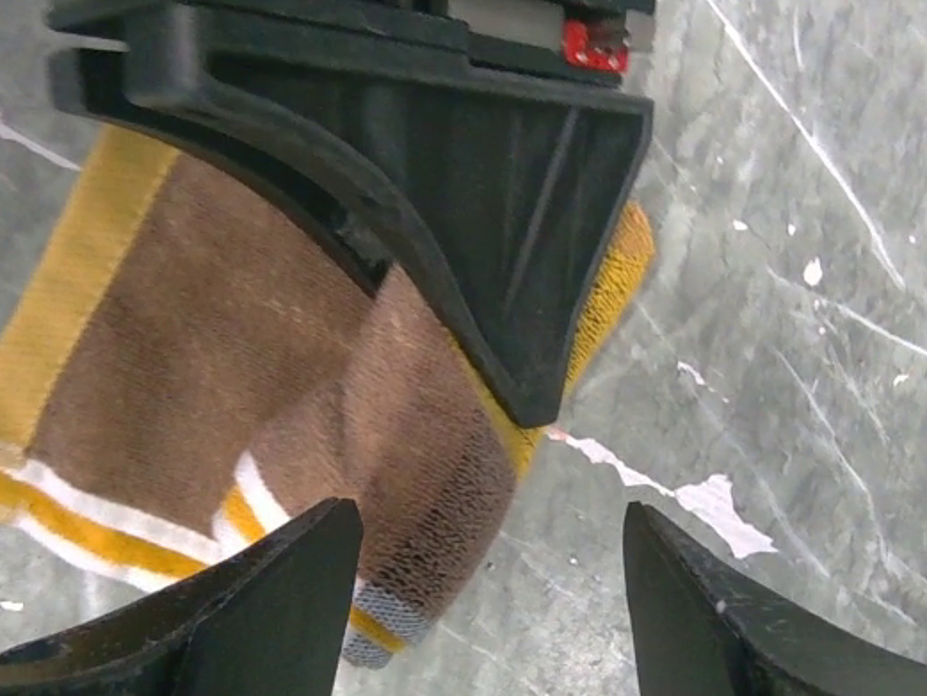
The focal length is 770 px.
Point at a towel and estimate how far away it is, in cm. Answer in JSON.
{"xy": [209, 390], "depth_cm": 19.1}
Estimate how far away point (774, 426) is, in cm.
24.3
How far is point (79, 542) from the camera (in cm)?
19.2
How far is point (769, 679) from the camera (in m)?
0.069
